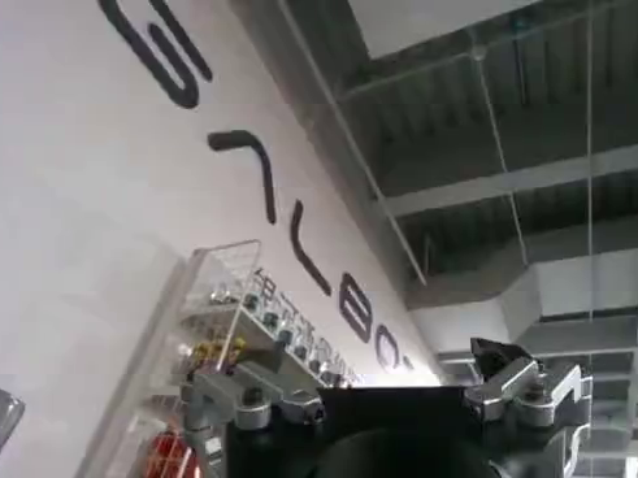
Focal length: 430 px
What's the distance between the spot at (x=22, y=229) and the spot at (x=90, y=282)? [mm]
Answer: 77
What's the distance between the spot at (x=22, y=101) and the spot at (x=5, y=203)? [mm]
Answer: 99
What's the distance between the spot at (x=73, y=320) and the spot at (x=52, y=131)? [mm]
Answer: 183
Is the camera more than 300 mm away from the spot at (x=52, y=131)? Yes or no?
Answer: yes
